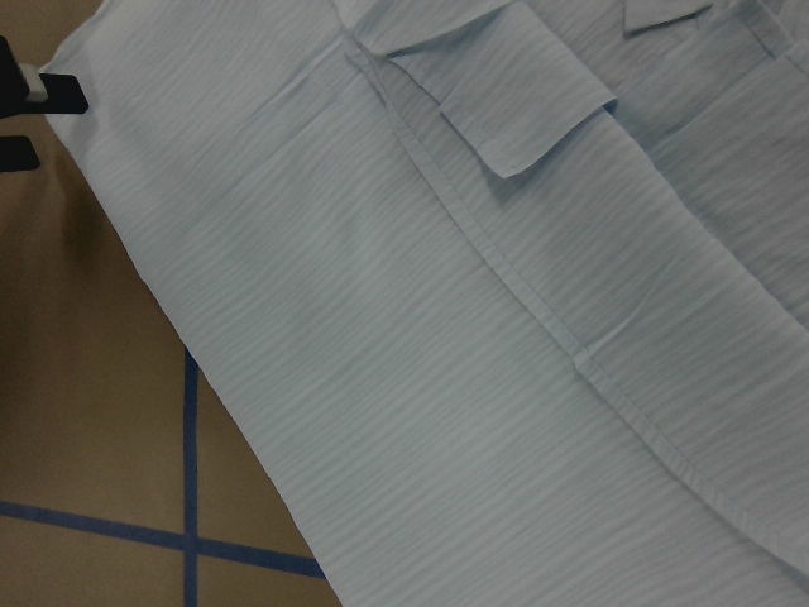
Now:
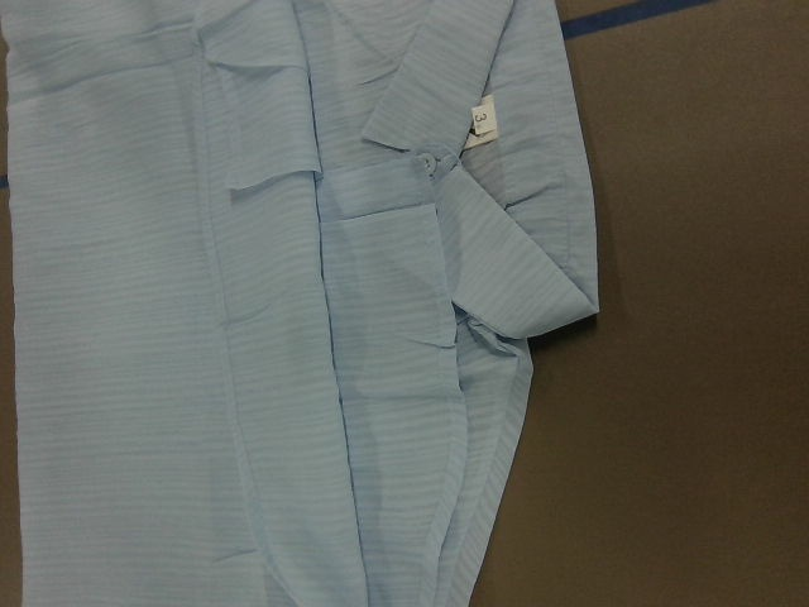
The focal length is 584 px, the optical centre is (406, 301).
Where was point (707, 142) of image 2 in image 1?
out of view
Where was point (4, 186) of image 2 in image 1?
out of view
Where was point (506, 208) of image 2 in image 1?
out of view
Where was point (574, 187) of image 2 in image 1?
out of view
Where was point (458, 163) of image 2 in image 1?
out of view
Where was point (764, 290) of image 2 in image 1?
out of view
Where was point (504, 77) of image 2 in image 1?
out of view
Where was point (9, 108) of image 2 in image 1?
out of view
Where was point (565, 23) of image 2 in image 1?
out of view
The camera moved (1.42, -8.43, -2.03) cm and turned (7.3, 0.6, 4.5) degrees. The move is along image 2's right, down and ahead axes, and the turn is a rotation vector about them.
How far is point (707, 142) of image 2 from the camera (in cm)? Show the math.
Match in image 1: out of view, so can't triangulate
Depth by eye ≈ 27.5 cm
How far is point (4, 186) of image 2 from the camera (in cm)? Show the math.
Match in image 1: out of view, so can't triangulate
Depth by eye ≈ 43.5 cm
